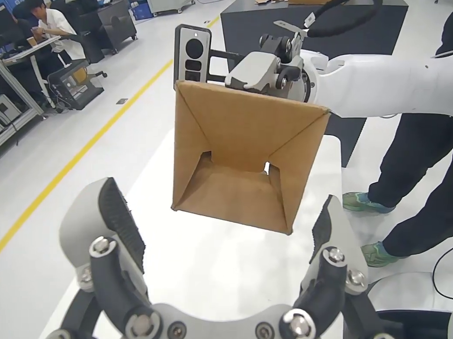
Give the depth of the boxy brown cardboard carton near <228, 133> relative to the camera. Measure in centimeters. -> ~12.4 centimeters
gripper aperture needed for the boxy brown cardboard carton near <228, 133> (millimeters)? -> ~79 millimeters
